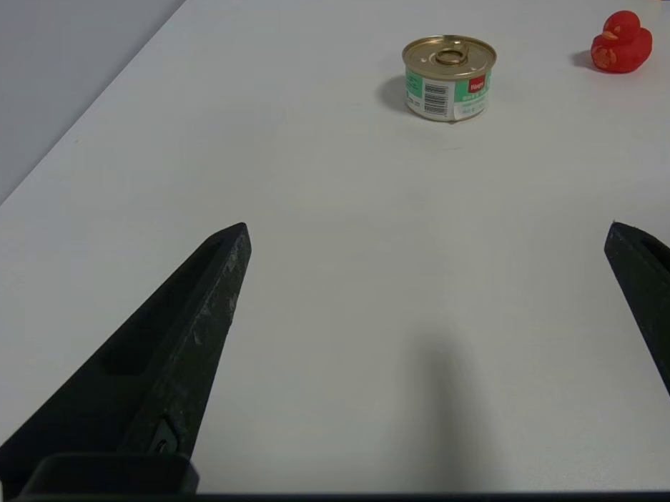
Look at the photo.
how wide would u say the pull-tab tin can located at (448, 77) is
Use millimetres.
Roughly 60 mm.
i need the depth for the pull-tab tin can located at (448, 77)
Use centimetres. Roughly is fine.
The camera is 31 cm from the pull-tab tin can located at (448, 77).
